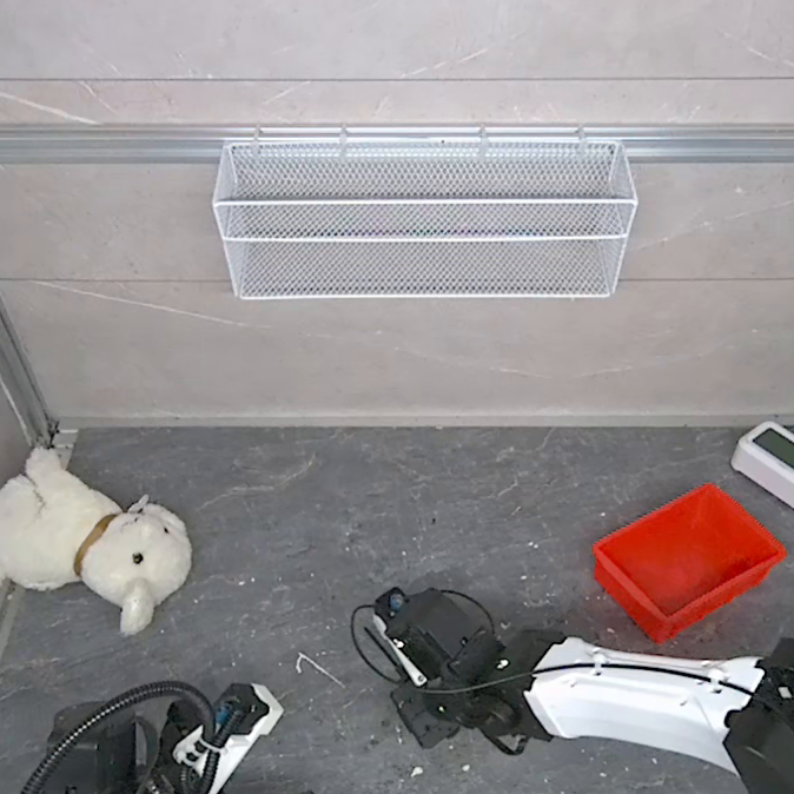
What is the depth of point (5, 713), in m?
0.952
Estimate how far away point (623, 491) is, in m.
1.160
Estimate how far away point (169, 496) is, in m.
1.154
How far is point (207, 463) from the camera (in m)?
1.195
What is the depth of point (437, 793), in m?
0.894
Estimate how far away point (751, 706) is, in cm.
52.5
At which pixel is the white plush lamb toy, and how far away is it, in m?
(41, 529), 1.001 m
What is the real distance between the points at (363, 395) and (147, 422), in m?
0.321
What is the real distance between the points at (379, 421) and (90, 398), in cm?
42.0
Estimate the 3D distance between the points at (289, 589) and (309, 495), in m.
0.154
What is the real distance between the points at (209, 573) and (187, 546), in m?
0.045
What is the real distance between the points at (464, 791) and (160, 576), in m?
0.424
